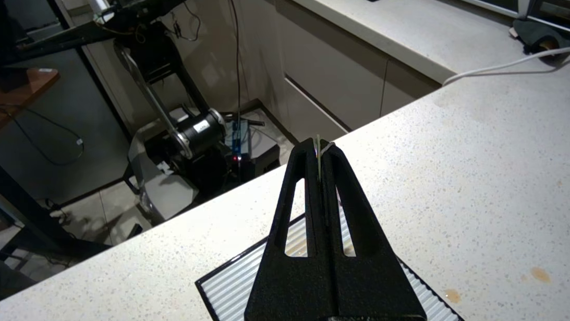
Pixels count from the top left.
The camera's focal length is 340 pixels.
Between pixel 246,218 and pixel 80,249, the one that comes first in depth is pixel 246,218.
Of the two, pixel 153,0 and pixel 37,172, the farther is pixel 37,172.
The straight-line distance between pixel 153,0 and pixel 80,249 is 1.036 m.
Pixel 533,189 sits 0.454 m from the camera.
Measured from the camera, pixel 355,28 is 0.890 m away.
